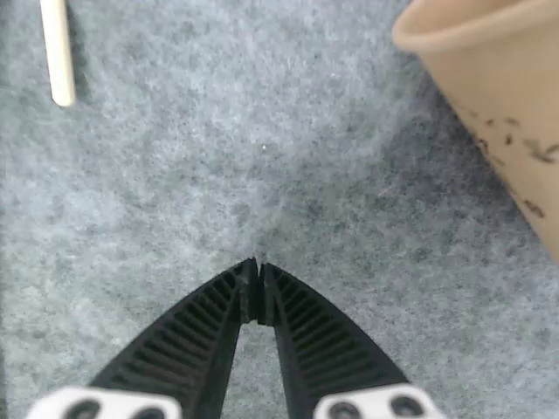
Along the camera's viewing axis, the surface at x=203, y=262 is 0.128 meters out.
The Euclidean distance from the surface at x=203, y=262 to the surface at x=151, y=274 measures 0.018 meters.
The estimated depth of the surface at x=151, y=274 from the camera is 0.129 meters.
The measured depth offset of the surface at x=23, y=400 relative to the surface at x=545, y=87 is 0.077 meters.
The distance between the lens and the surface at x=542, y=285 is 0.137 meters.
